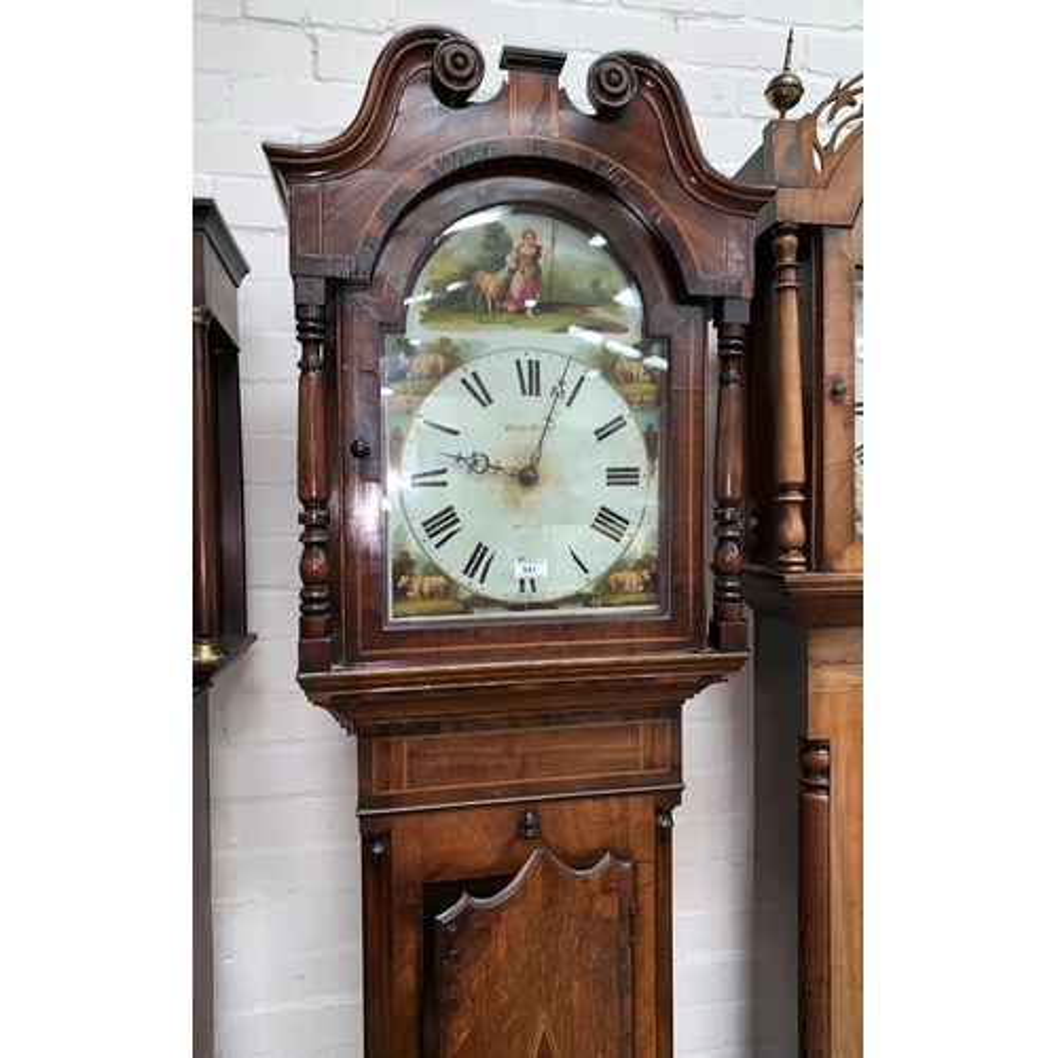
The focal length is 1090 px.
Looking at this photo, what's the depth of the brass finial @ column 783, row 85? 1491 millimeters
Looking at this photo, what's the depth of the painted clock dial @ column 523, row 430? 1352 millimeters
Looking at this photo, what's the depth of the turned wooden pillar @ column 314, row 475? 1274 millimeters
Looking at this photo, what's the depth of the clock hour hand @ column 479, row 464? 1343 millimeters
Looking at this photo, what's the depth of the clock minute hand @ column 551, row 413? 1359 millimeters
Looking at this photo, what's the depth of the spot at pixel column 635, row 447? 1382 millimeters
